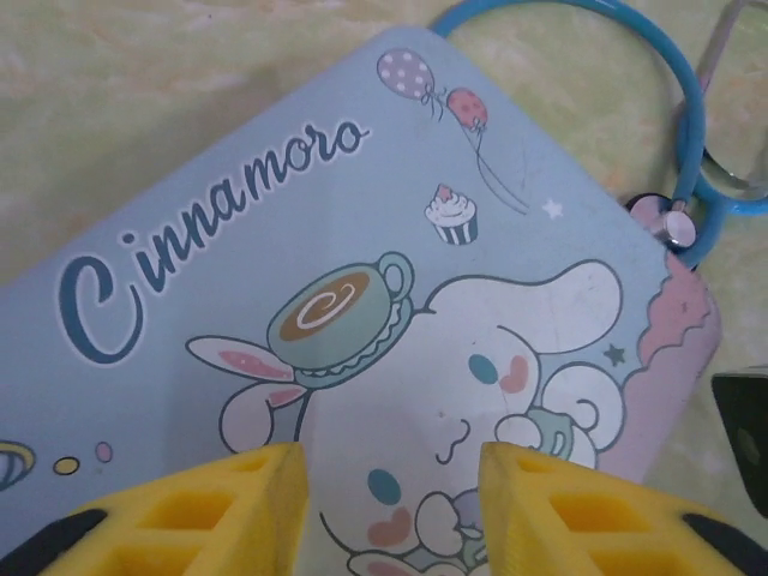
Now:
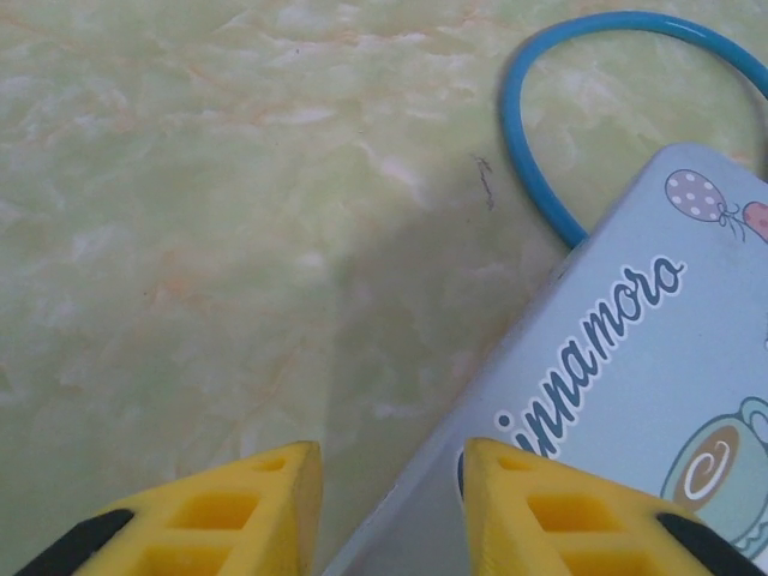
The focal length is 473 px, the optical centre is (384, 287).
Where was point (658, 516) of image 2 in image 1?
on the gripper
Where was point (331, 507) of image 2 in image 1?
hidden
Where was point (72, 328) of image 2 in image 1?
out of view
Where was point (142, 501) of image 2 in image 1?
on the gripper
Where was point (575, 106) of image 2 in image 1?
[492, 74]
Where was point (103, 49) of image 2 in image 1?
out of view
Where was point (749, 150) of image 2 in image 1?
[655, 117]
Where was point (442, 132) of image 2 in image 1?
hidden
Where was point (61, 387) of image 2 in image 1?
out of view
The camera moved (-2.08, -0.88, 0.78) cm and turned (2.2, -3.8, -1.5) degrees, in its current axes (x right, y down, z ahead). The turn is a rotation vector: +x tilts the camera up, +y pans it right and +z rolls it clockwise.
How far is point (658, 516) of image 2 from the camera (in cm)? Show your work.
Same point in image 1: it moves with the camera, so can't triangulate
Estimated depth ≈ 6.2 cm
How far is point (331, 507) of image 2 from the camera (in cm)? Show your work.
Same point in image 1: hidden, so can't triangulate
Estimated depth ≈ 15.5 cm
